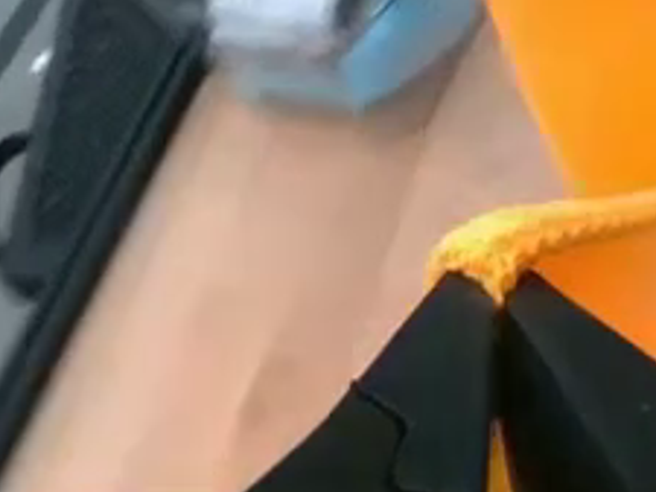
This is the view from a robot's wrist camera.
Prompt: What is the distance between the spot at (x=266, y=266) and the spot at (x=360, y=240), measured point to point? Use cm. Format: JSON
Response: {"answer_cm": 5.2}

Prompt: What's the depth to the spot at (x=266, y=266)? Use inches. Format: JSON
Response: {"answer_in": 20.1}

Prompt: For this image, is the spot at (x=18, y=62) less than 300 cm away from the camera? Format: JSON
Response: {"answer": true}

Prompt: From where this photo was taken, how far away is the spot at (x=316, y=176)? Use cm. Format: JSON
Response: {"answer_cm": 52.9}

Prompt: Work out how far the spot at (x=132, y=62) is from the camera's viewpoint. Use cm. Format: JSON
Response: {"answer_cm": 100.9}

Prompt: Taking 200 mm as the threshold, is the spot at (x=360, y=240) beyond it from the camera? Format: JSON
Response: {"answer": true}

